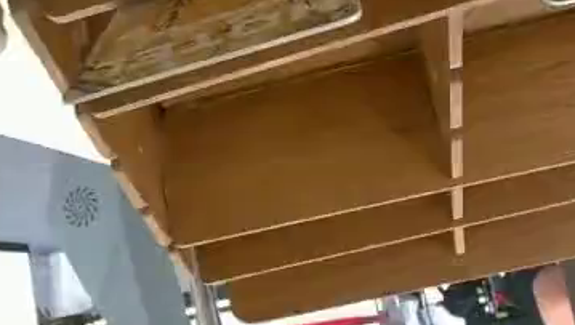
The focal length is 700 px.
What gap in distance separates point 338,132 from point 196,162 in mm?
54

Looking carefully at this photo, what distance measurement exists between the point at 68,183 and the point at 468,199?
1.395m

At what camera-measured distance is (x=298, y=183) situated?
245 mm

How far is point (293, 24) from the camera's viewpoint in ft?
0.411

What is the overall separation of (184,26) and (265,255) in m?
0.146

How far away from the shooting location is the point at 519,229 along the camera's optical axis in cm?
27.9

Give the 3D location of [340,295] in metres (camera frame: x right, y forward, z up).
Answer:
(0.022, 0.288, -0.056)

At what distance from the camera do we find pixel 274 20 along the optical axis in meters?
0.131

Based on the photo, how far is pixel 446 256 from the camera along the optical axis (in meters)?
0.282

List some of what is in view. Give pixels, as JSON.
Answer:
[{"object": "box", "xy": [463, 136]}]

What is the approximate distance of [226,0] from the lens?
5.88 inches

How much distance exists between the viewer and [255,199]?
24.6 cm

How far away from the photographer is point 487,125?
0.800 feet

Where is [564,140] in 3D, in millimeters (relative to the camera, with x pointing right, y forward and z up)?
(92, 238, 7)

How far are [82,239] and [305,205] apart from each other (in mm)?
1346
